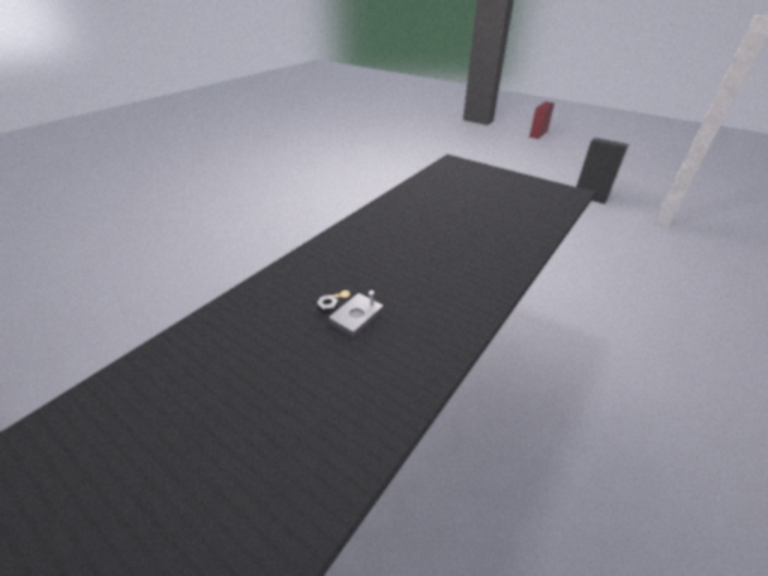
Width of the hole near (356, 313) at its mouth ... 35 millimeters
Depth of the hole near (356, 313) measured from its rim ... 8 millimeters
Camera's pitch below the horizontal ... 40 degrees
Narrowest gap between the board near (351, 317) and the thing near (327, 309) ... 13 millimeters
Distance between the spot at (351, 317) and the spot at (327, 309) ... 58 millimeters
